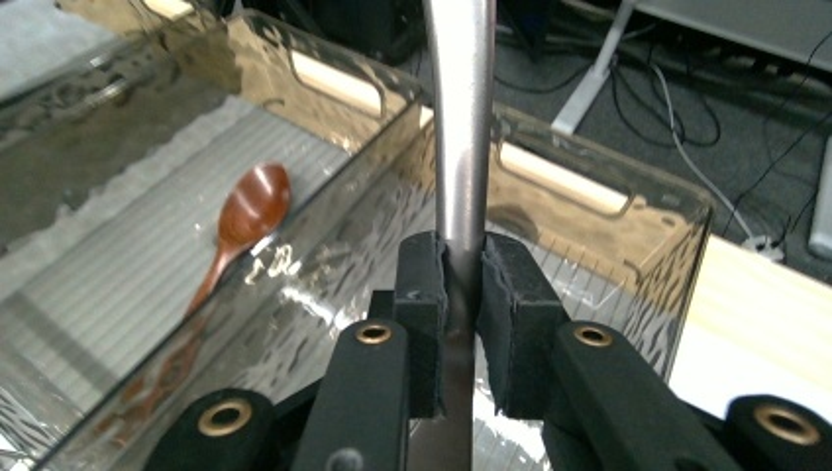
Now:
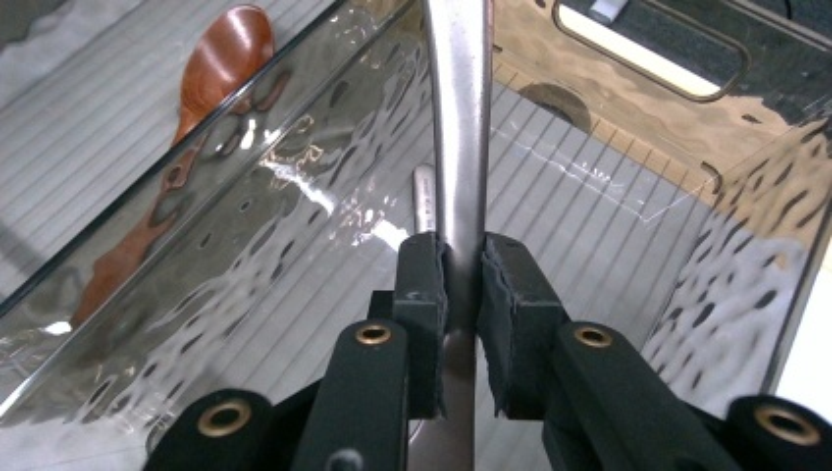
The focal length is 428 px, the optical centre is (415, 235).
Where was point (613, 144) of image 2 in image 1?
[554, 249]
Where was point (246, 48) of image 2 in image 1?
[268, 192]
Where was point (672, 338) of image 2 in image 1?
hidden
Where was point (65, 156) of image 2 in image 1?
[124, 280]
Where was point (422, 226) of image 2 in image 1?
hidden
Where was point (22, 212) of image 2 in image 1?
[88, 327]
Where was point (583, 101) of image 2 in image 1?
[530, 217]
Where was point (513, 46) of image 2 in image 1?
hidden
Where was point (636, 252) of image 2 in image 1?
hidden
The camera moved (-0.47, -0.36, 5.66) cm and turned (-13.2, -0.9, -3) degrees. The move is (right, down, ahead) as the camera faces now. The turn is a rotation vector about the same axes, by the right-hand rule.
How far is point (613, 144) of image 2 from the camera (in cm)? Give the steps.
In image 1: (554, 249)
Lens distortion: small
Corrected for the turn = (554, 249) rotated by (13.2, 0.9, 3) degrees = (566, 157)
Disparity in x = 566 - 613 = -47 px
Pixels from centre = 566 - 415 = 151 px
Depth = (focal length * move right - pixels from centre * move ahead) / disparity = (428 * (-0.47) - 151 * 5.66) / (-47) = (-201.16 - 854.66) / (-47) = -1055.82 / (-47) = 22.5 cm
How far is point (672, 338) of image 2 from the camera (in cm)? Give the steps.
In image 1: hidden, so can't triangulate
Depth: about 16.9 cm
